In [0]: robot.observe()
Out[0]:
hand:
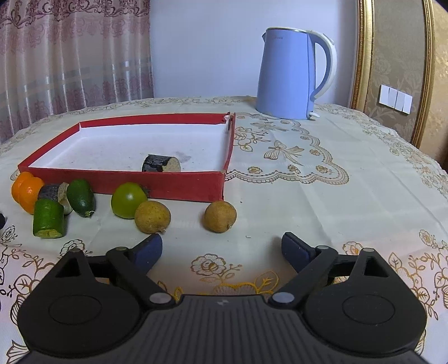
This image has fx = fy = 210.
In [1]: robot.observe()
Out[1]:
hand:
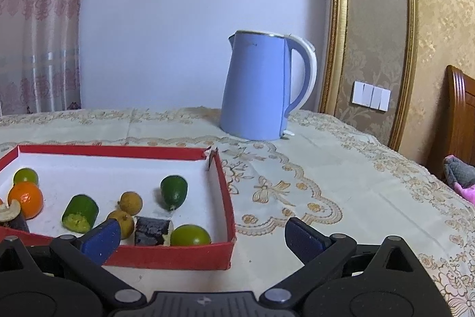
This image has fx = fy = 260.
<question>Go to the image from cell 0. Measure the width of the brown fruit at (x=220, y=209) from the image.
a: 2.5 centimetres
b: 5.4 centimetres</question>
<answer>a</answer>
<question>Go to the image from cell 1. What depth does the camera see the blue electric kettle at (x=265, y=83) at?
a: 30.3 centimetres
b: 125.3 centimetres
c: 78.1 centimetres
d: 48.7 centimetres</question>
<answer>d</answer>
